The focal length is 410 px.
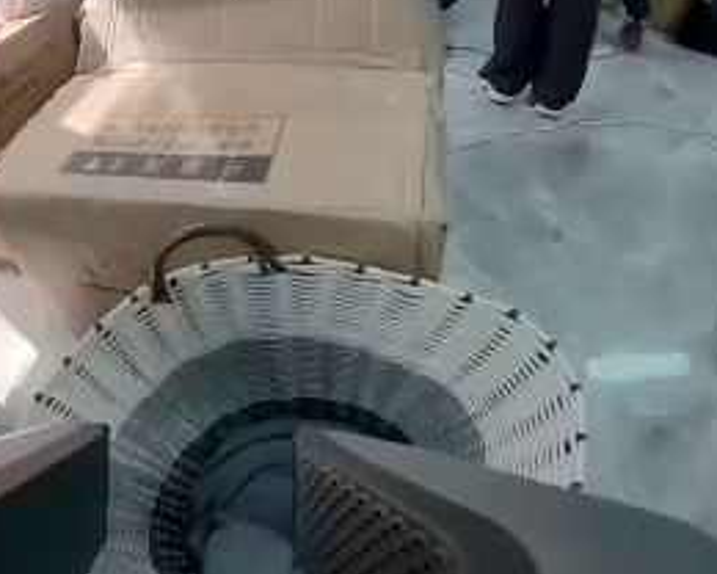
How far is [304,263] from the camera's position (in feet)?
1.235

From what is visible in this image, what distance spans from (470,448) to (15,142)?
0.675 metres

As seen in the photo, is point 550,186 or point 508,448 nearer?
point 508,448

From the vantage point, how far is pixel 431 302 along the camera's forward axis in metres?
0.391

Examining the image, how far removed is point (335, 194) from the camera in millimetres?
376

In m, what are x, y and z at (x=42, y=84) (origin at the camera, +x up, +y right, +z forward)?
(0.380, -0.566, 0.562)

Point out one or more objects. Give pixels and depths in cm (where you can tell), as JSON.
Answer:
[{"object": "basket", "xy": [426, 351], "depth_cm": 44.2}, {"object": "cloth", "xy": [246, 558]}]

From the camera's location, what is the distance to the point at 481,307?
37.5cm

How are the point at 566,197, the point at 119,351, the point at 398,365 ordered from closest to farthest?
the point at 119,351 → the point at 398,365 → the point at 566,197

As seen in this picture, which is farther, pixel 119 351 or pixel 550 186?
pixel 550 186

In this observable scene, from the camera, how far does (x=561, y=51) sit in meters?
1.119

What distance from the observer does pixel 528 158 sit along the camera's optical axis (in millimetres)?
1151

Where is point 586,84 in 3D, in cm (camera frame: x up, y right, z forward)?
(67.7, 85.4, 141.1)

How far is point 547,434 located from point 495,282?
57.9cm

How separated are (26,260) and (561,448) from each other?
644 mm

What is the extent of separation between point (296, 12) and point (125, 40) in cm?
28.5

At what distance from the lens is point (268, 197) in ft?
1.211

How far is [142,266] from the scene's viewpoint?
0.421 m
